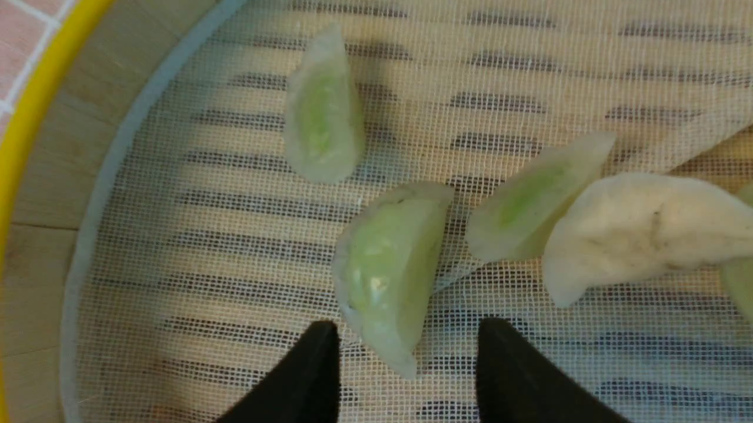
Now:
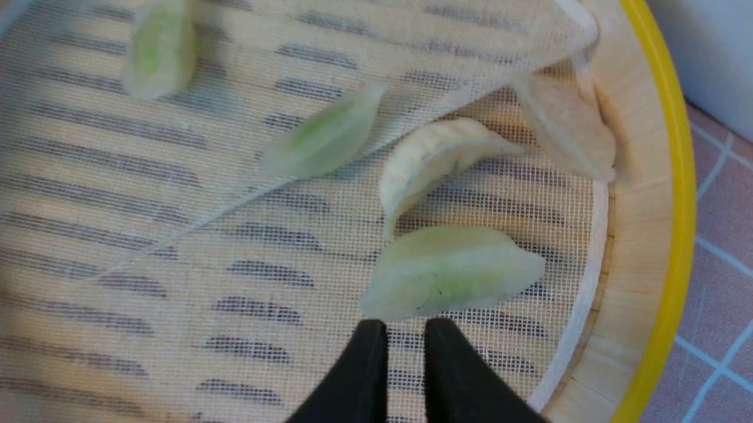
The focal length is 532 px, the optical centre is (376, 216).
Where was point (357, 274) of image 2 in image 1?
[584, 365]
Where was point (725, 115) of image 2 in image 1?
out of view
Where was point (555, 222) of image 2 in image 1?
out of view
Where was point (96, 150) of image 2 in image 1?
[262, 238]
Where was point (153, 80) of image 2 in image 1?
[334, 159]
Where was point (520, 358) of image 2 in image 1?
out of view
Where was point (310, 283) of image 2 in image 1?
hidden
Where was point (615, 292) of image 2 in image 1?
out of view
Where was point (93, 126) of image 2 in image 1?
[256, 212]
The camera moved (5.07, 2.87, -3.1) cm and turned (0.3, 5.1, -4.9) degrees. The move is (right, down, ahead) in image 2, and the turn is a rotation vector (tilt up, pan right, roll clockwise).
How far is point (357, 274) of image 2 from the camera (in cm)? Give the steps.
Same point in image 1: (584, 365)
Lens distortion: small
Without the rotation = (584, 365) rotated by (-0.3, -5.1, 4.9) degrees = (518, 378)
Parallax in x = 518 - 357 = 161 px
Pixels from centre = 518 - 376 = 142 px
Depth = (focal length * move right - pixels from centre * move ahead) / parallax = (532 * 5.07 - 142 * (-3.1)) / 161 = (2697.24 - (-440.2)) / 161 = 3137.44 / 161 = 19.5 cm
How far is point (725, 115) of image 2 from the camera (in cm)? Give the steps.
Same point in image 1: out of view, so can't triangulate
Estimated depth ~ 20.4 cm
